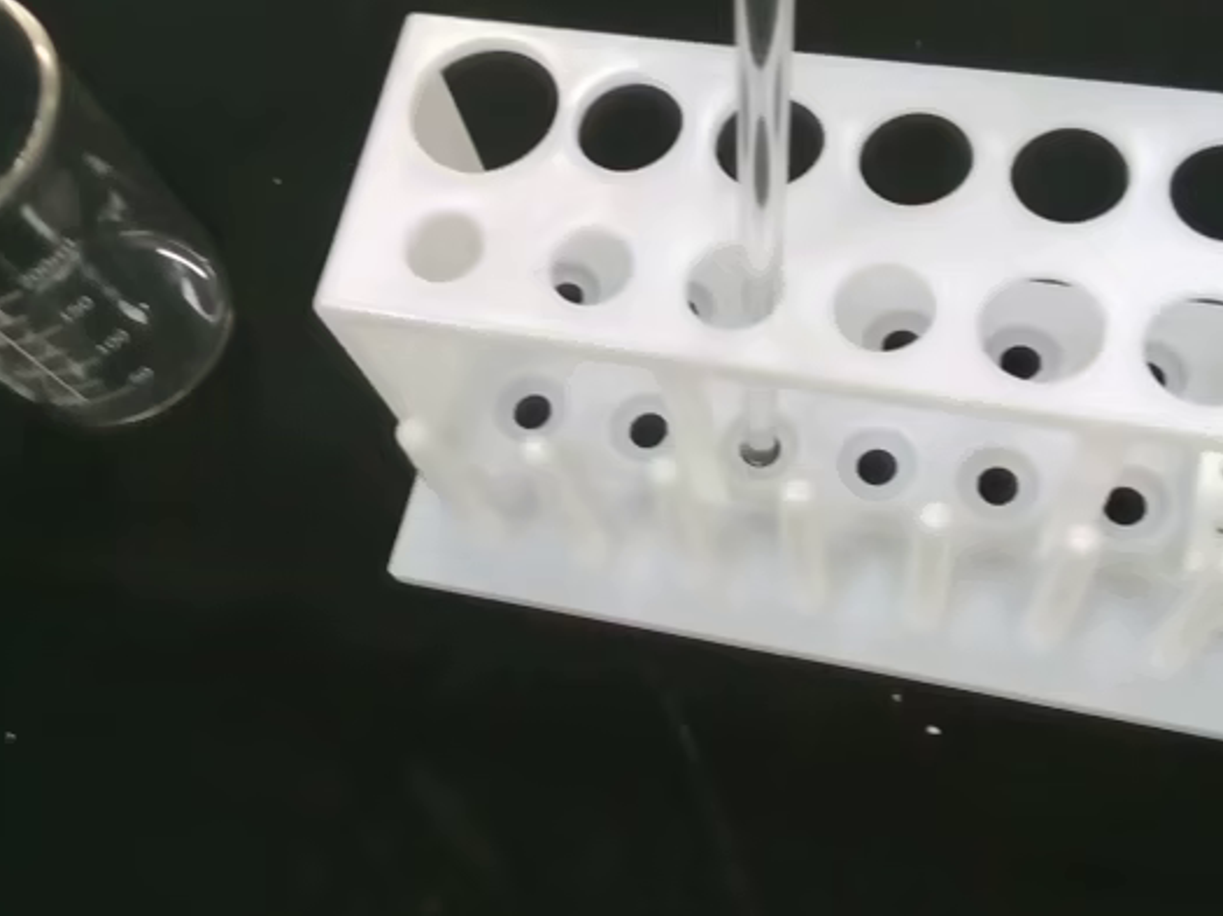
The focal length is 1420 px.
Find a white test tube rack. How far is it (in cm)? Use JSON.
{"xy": [1075, 478], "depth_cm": 27.8}
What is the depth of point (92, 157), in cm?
31.3
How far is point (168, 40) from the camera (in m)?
0.42
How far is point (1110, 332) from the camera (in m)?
0.25
